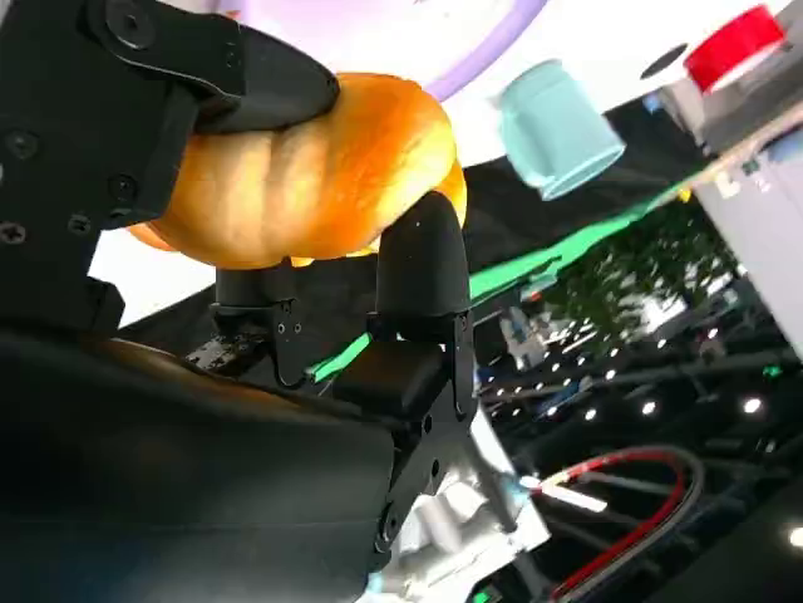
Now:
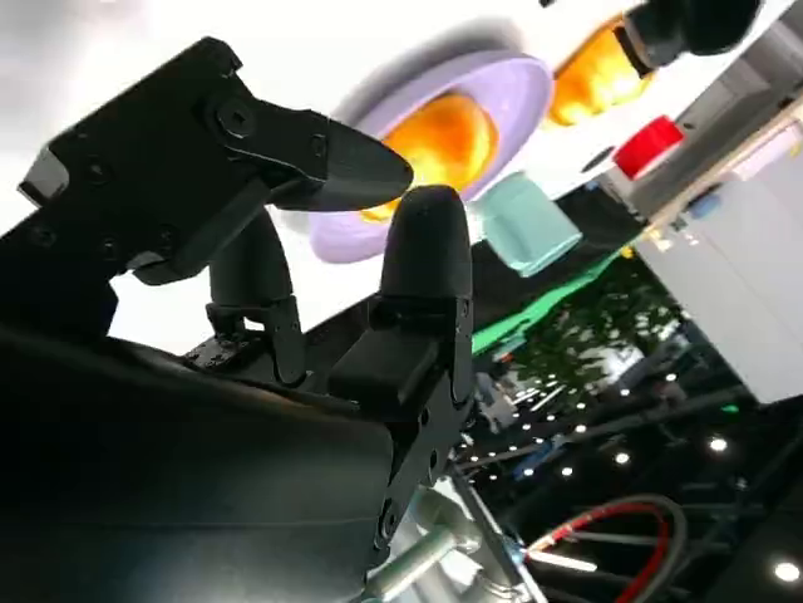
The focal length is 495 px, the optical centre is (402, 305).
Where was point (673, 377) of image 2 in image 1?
[714, 333]
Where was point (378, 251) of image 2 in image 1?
hidden
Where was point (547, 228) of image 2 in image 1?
[581, 135]
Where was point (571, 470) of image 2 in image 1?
[594, 413]
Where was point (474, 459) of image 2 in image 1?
[499, 392]
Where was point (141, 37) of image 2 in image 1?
out of view
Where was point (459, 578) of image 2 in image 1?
[461, 509]
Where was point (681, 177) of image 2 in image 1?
[765, 108]
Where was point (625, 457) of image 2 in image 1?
[652, 407]
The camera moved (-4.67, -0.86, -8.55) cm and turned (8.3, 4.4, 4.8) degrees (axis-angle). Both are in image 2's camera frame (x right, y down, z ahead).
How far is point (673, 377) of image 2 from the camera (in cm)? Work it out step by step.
In image 1: (714, 333)
Lens distortion: small
Corrected for the turn = (714, 333) rotated by (-8.3, -4.4, -4.8) degrees = (671, 379)
Disparity in x = 671 − 673 = -2 px, too small to triangulate
Depth by eye ≈ 413.8 cm
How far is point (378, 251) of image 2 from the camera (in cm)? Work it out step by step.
In image 1: hidden, so can't triangulate
Depth by eye ≈ 41.3 cm
